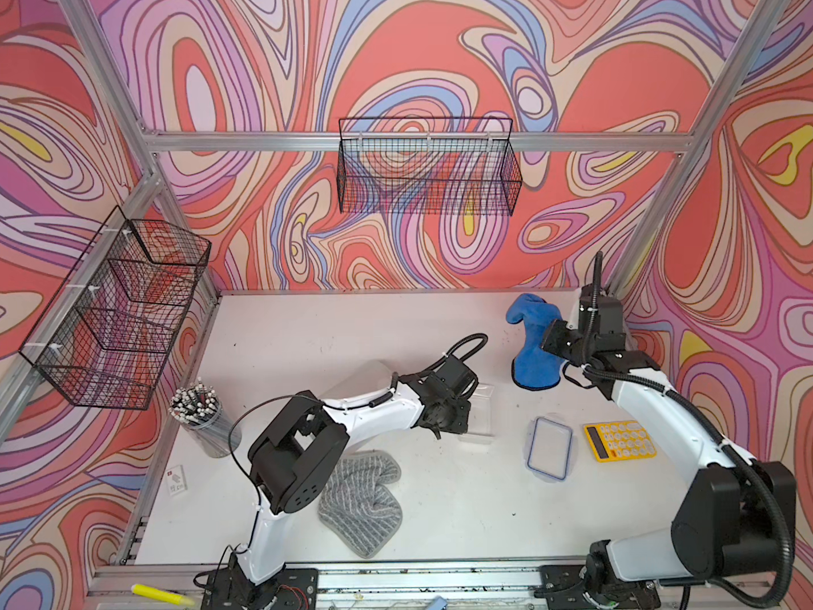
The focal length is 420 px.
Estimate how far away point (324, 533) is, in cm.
81.4
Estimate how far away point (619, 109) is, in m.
0.891
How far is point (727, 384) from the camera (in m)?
0.840
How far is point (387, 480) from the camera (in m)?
0.865
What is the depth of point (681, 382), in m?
0.972
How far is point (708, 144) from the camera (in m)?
0.892
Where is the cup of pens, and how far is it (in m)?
(202, 407), 0.785 m
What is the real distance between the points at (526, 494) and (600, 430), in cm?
22.9
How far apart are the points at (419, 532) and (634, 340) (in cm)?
80.1
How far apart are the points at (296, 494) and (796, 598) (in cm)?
86.4
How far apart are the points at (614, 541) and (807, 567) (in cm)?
33.8
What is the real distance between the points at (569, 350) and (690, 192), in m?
0.540
